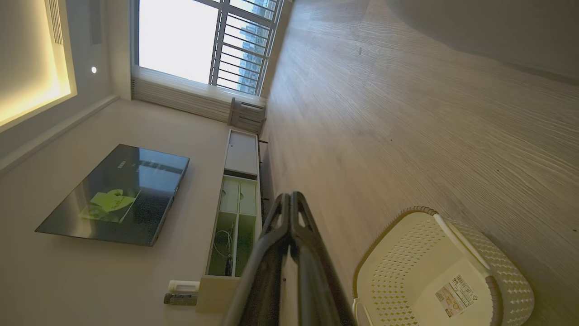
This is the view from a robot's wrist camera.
the low cabinet at x=235, y=203 camera depth - 1.78 meters
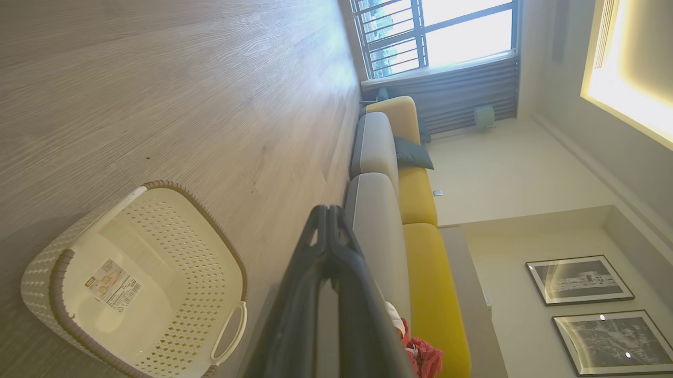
the basket at x=173, y=231 camera depth - 0.46 meters
